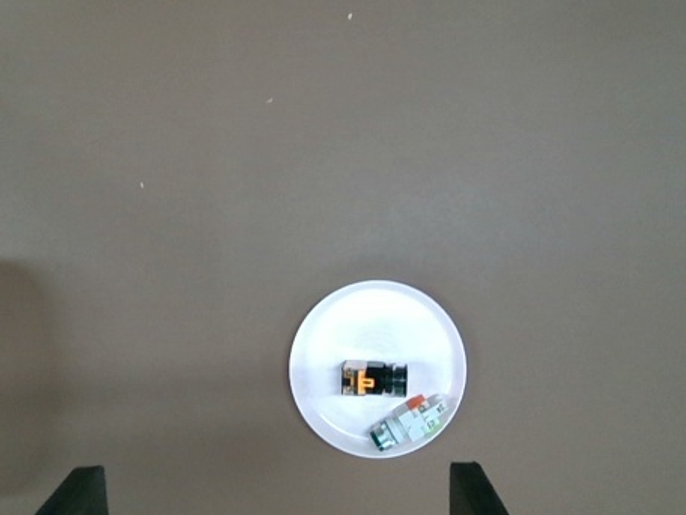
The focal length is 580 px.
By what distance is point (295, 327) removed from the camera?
2.063ft

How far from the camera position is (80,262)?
626mm

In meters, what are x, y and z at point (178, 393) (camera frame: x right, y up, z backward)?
(-0.179, -0.148, -0.622)

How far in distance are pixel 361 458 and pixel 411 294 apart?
0.604 ft

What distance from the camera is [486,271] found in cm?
63.5

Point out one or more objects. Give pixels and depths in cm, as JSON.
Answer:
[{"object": "orange switch", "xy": [373, 378], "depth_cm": 59.2}]

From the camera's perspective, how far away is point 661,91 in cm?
64.7

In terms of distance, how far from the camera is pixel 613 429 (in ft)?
2.066

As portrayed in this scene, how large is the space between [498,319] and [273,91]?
0.349m

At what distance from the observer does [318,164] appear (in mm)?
636

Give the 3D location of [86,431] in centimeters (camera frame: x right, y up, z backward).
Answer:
(-28.0, -19.0, -61.8)

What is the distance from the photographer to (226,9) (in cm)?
64.1

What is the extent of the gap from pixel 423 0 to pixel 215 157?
0.940 ft

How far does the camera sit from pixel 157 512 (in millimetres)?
616

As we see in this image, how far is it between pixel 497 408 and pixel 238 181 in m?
0.371
